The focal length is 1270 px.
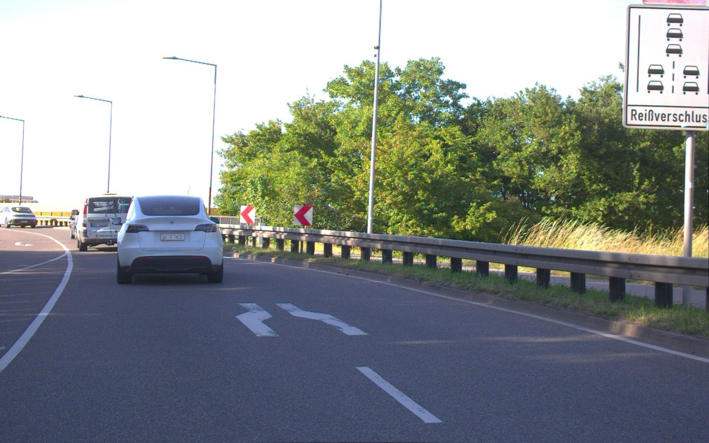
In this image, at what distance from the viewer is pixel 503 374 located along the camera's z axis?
36.4ft

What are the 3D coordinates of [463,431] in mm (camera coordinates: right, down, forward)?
(735, 1405, 8359)

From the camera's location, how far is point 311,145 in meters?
58.1

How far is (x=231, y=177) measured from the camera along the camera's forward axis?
62981mm

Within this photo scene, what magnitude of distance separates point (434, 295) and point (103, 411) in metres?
12.2

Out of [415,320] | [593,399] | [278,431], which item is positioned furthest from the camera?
[415,320]

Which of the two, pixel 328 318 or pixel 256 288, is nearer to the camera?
pixel 328 318

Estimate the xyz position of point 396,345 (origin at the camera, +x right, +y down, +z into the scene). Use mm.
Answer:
(473, 1351, 13408)

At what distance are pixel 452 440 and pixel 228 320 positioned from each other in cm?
814

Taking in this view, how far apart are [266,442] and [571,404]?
2.59 m

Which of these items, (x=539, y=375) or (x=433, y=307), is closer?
(x=539, y=375)

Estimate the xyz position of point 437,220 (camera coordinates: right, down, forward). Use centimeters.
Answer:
(325, 13, 4814)

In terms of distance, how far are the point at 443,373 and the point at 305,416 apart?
2.44m

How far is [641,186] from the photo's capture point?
193 ft

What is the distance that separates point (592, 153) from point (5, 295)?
40458 millimetres

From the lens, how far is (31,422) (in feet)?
28.6

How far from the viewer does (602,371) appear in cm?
1131

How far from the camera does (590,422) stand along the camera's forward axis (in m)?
8.68

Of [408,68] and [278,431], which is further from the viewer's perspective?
[408,68]

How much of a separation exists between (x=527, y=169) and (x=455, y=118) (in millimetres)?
5505

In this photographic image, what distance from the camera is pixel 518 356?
12.5 metres

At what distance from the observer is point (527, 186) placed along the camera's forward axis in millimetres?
56929

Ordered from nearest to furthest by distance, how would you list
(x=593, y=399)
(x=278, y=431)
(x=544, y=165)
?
(x=278, y=431) → (x=593, y=399) → (x=544, y=165)
